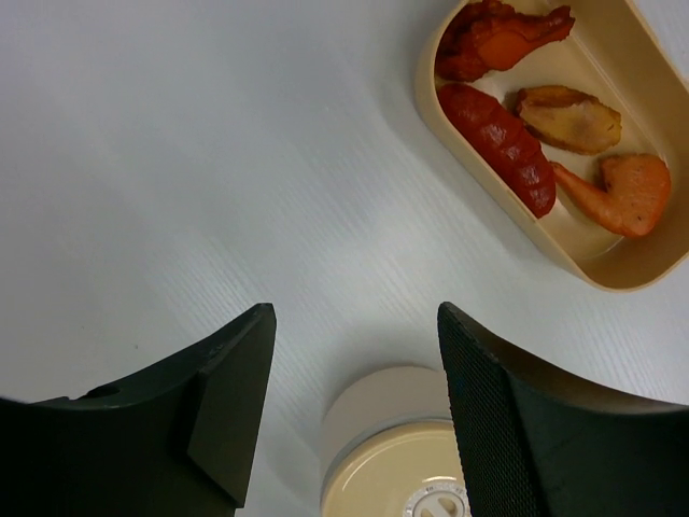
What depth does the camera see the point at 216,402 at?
The point at 216,402 lies at roughly 93 mm from the camera.
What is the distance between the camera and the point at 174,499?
The distance from the camera to the point at 174,499 is 76 mm.
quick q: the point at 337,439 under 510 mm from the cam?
yes
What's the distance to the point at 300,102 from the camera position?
The camera is separated from the point at 300,102 by 235 mm.
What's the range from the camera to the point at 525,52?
Looking through the camera, the point at 525,52 is about 216 mm away.
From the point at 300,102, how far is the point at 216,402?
The real-world distance between the point at 300,102 and the point at 216,402 is approximately 186 mm.
